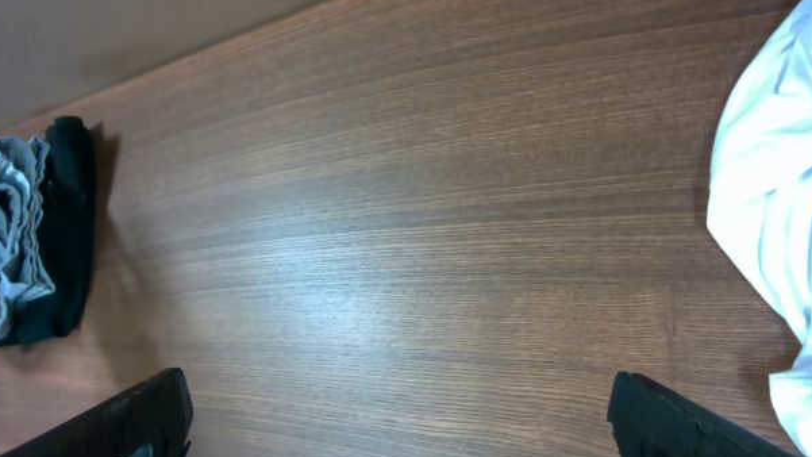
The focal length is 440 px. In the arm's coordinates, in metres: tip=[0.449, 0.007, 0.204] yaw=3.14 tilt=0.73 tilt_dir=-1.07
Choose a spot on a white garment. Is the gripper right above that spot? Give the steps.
White garment: pixel (778, 192)
Where the gripper would land: (541, 342)
Error right in the image ~ 0.134 m
Error up in the image ~ 0.084 m
Image right, in the arm's axes = (cos(yaw), sin(yaw)) = (cos(3.14), sin(3.14)) = (-1.000, 0.002)
Image up, in the arm's axes = (-sin(yaw), cos(yaw)) = (-0.002, -1.000)
Move = error right * image right + error up * image up = 0.134 * (-1.000, 0.002) + 0.084 * (-0.002, -1.000) = (-0.134, -0.084) m
Goal = tip + move = (0.449, 0.007) + (-0.134, -0.084) = (0.315, -0.077) m
Distance to move = sqrt((-0.134)**2 + (-0.084)**2) = 0.158 m
Lined up (within 0.02 m)? 0.158 >= 0.02, so no
